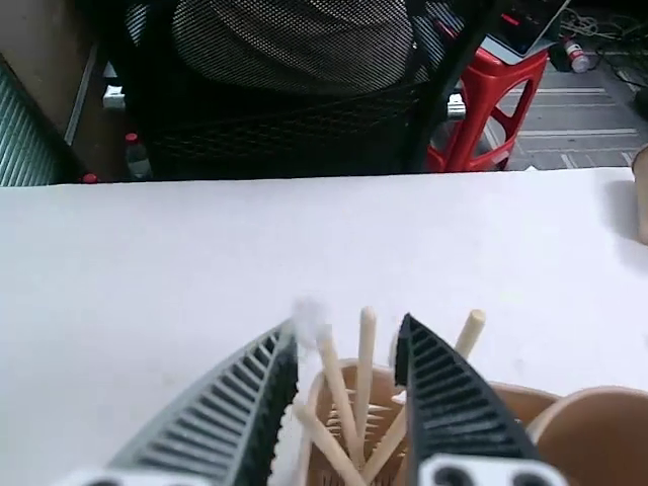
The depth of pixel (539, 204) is 43.9 cm.
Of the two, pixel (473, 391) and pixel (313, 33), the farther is pixel (313, 33).
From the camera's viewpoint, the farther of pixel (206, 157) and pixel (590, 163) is pixel (590, 163).
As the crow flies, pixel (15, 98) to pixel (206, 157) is 50.1 cm.
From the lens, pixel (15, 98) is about 87.0 cm away.
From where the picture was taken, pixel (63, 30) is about 98.7 cm away.
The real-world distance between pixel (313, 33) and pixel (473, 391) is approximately 54.6 cm.
